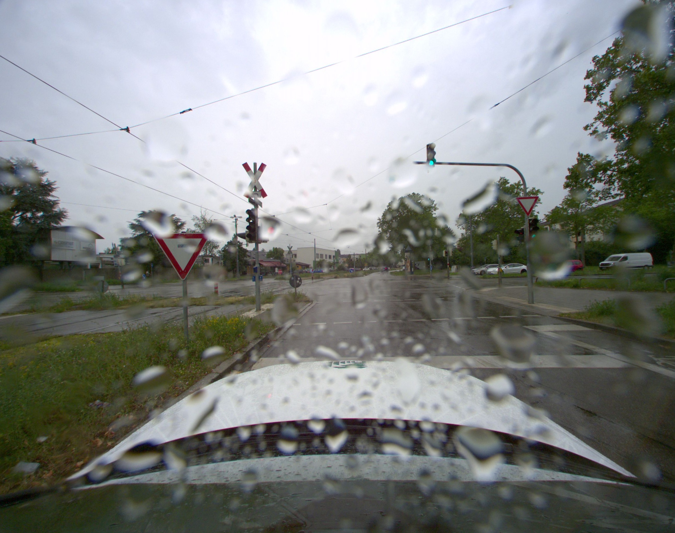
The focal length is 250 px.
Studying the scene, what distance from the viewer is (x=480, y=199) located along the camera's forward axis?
396 inches

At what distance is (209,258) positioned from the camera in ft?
137

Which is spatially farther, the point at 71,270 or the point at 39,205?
the point at 71,270

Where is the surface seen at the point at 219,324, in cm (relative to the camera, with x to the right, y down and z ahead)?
(-231, 110, 473)

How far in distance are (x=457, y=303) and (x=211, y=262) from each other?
4161cm

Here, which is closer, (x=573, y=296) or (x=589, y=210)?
(x=573, y=296)

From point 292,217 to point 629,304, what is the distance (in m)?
11.1

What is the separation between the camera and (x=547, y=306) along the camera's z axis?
28.0ft

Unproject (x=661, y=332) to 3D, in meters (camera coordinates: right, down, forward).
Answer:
(6.24, 1.31, 4.94)

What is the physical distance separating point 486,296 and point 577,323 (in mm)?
5329

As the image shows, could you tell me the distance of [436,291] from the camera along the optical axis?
14.5 meters

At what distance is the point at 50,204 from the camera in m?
37.1

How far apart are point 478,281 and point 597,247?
55.2m

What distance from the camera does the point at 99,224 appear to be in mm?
3517

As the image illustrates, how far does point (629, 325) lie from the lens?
557cm

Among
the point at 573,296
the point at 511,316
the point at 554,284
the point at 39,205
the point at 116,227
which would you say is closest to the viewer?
the point at 116,227

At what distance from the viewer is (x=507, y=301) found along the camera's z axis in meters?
9.94

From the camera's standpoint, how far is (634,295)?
944 cm

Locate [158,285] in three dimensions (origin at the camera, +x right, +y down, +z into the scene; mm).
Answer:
(-23705, 2593, 32574)

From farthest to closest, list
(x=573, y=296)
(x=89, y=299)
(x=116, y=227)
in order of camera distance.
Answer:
1. (x=89, y=299)
2. (x=573, y=296)
3. (x=116, y=227)

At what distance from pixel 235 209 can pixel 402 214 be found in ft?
161

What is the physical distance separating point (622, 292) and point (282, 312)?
1317 cm

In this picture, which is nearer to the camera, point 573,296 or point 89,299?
point 573,296
